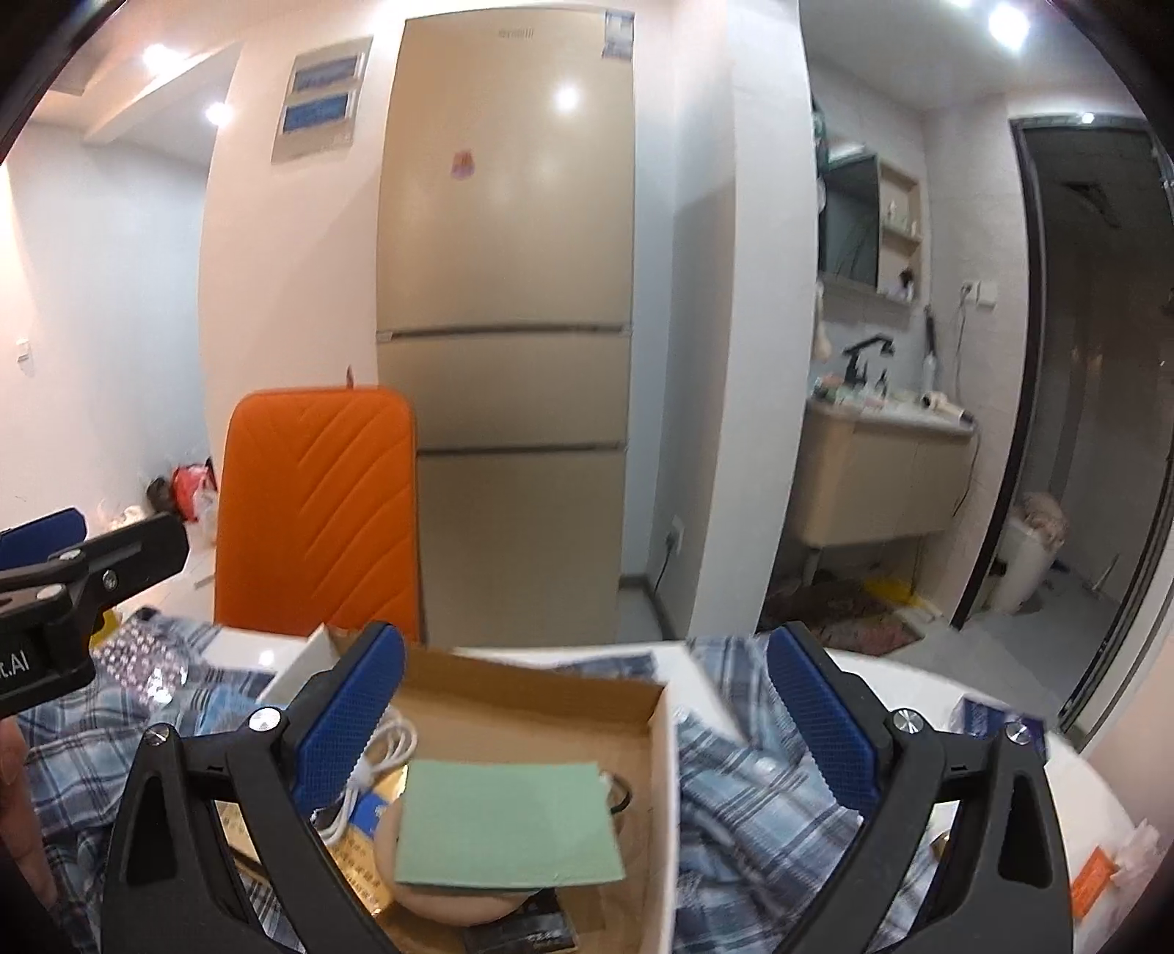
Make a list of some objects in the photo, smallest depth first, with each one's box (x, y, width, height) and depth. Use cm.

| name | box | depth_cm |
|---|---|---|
| green notebook | [395, 760, 229, 130] | 15.8 |
| white cable | [318, 704, 100, 144] | 22.2 |
| cardboard box | [265, 630, 414, 324] | 26.3 |
| orange chair | [214, 387, 206, 255] | 48.6 |
| beige refrigerator | [376, 7, 258, 640] | 75.6 |
| bathroom sink cabinet | [786, 401, 188, 149] | 112.1 |

